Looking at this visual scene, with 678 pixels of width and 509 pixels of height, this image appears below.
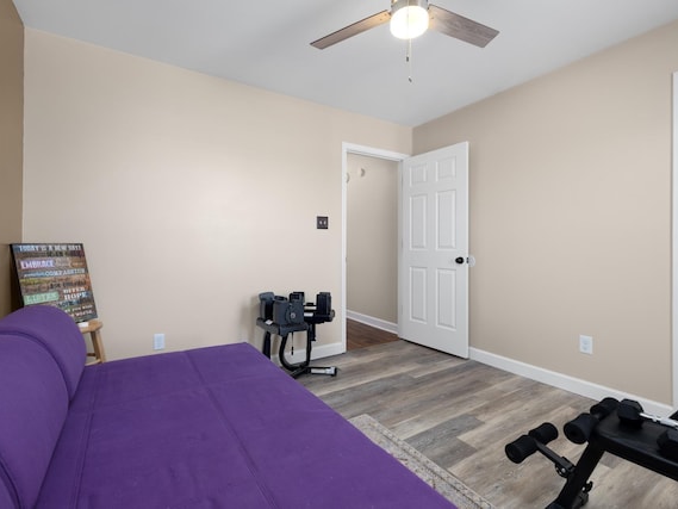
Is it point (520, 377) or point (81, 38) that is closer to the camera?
point (81, 38)

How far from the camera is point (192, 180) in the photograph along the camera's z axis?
2793mm

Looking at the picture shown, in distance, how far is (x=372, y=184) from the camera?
4.85 metres

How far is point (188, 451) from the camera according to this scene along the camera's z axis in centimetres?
98

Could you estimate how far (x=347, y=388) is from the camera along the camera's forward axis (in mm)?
2729

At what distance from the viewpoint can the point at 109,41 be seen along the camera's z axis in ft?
7.80

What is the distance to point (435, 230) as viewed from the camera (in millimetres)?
3618

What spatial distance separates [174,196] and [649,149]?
3.40 meters

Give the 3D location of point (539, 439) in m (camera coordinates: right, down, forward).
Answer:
(0.85, 0.78, 1.45)

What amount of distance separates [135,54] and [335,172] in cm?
186

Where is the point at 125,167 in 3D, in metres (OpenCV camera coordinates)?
(-1.57, -0.64, 2.55)

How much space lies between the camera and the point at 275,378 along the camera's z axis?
1.53 meters

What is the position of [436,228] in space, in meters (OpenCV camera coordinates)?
(1.03, -0.27, 3.60)

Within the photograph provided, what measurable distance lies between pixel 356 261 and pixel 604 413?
390cm

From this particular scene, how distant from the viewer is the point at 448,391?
266cm

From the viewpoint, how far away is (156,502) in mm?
791

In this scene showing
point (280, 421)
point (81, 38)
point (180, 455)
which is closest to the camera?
point (180, 455)

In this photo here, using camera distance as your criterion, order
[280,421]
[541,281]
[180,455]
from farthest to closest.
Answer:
[541,281], [280,421], [180,455]

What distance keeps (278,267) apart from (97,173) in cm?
154

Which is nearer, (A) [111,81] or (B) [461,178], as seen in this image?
(A) [111,81]

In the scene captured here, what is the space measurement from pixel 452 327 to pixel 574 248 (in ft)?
4.35

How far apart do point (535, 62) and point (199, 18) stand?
2416mm

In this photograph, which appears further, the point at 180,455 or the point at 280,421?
the point at 280,421
